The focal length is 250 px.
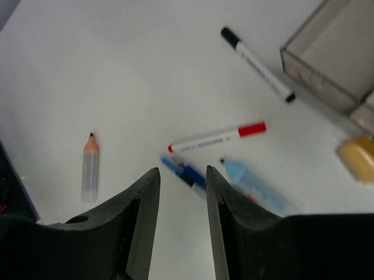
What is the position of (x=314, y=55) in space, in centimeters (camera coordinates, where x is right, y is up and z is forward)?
(13.6, 9.1, 25.8)

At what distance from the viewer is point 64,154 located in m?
0.395

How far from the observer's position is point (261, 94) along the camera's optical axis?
278 millimetres

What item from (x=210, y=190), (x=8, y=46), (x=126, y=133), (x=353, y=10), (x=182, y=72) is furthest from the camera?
(x=8, y=46)

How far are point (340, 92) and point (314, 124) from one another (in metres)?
0.065

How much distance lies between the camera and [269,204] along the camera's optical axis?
259mm

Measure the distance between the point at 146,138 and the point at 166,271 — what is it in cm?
17.5

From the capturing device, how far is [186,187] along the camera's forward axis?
30.8cm

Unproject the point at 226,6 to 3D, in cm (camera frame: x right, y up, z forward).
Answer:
(4.9, 16.7, 30.1)

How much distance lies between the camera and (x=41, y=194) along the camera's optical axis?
1.346 ft

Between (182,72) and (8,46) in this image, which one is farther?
(8,46)

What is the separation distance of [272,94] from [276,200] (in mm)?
117

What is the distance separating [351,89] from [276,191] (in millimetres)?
130

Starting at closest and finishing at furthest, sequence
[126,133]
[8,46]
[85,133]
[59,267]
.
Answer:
[59,267] → [126,133] → [85,133] → [8,46]

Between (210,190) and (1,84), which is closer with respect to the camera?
(210,190)

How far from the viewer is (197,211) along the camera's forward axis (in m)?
0.300

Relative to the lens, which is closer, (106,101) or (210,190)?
(210,190)

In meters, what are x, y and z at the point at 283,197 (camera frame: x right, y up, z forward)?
(0.103, -0.061, 0.260)

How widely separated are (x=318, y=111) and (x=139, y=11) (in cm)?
27.7

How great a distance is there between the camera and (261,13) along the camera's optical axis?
0.284 meters

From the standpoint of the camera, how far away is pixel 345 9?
24.9cm

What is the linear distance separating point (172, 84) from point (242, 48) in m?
0.099

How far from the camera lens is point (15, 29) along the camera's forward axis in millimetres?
467
